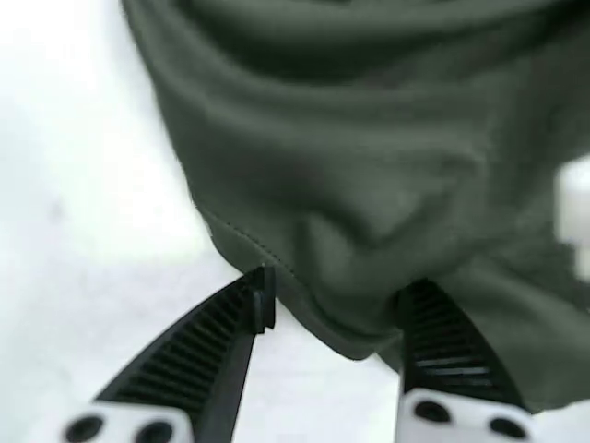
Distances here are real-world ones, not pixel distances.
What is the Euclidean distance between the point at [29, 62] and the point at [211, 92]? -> 0.06 m.
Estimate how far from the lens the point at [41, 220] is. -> 0.15 m.
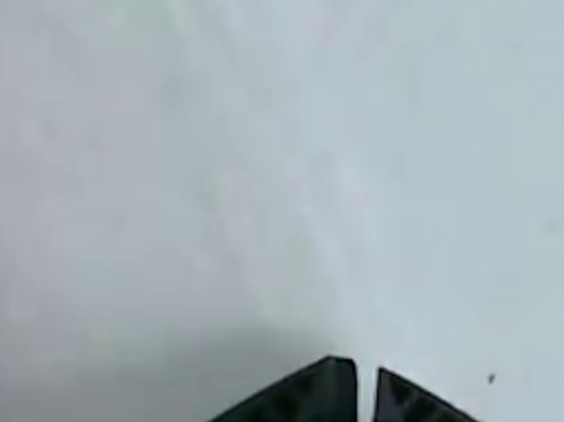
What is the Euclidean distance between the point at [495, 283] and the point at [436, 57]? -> 0.03 m.
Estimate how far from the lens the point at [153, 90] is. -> 0.14 m.
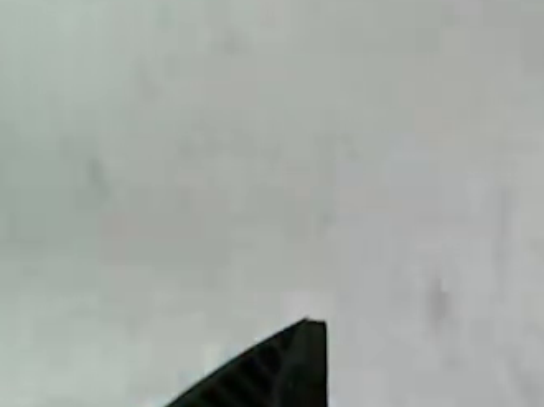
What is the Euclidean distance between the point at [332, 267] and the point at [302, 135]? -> 0.04 m.
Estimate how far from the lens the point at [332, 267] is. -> 0.21 m.
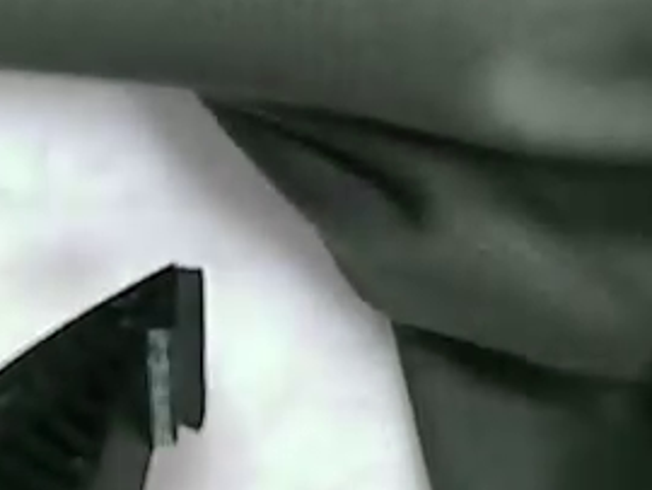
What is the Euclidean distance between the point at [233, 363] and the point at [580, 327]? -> 0.05 m.
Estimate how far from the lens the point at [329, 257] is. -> 0.15 m.
